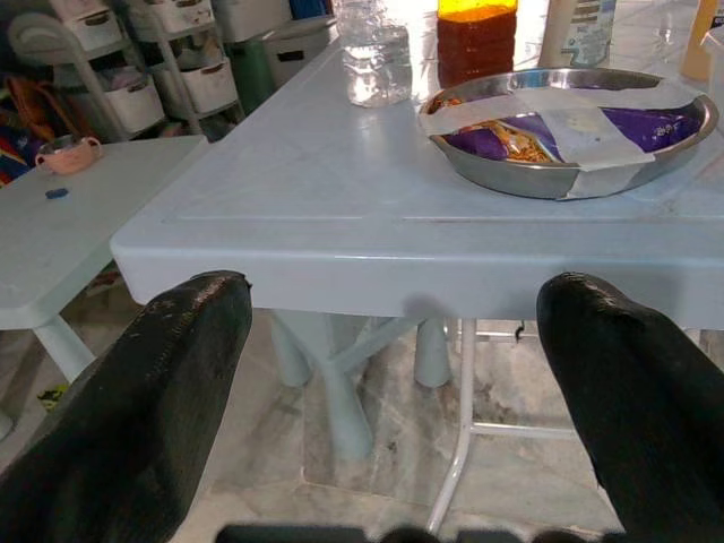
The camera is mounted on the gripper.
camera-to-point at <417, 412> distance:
0.961 meters
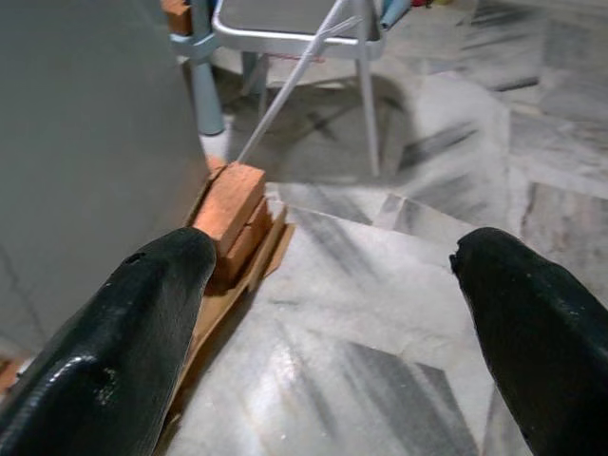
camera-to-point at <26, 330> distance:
0.404 meters
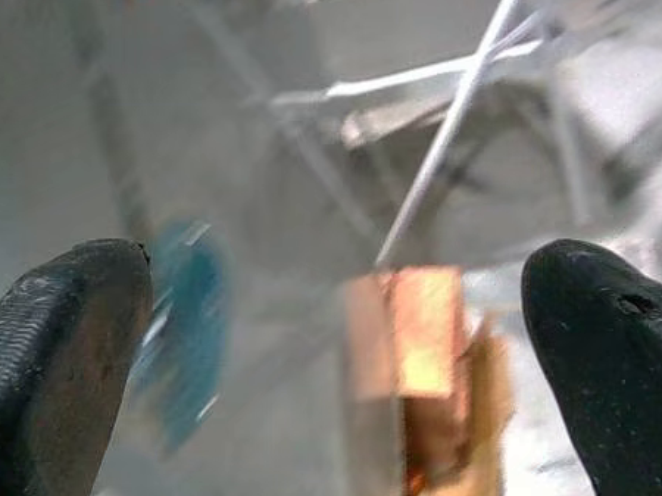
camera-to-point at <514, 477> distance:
0.817 meters
